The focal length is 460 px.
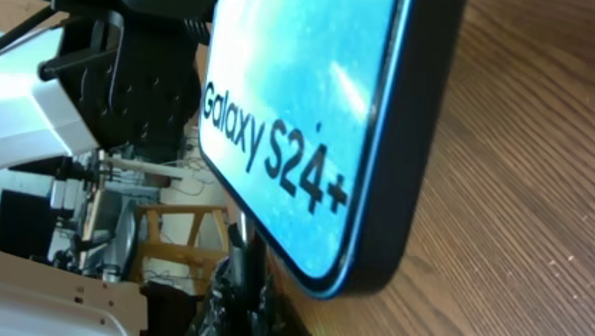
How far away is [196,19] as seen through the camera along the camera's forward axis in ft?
0.389

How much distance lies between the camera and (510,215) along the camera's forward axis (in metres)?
0.295

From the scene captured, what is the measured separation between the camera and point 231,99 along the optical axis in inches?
3.49

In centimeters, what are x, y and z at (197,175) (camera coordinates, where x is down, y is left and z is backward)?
(4.2, 62.1, -283.6)

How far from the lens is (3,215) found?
231.5 centimetres

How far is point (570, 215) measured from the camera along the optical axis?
0.264 m

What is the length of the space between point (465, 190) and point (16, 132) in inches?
11.01

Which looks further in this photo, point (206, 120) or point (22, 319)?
point (22, 319)

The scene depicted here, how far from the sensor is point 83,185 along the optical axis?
217.8cm

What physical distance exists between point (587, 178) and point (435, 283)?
4.87 inches

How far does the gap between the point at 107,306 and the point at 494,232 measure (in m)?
0.301

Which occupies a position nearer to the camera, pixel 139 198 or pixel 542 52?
pixel 542 52

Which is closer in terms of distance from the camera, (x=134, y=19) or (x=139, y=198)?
(x=134, y=19)

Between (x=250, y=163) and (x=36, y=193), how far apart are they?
2.651 m

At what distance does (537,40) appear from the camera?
11.65 inches

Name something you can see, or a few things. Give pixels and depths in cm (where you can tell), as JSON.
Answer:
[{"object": "charger", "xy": [240, 275]}, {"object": "phone", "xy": [331, 90], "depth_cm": 5.4}]

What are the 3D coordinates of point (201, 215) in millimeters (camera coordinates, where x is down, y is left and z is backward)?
(222, 457, -2189)

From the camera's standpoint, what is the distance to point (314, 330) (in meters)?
0.456
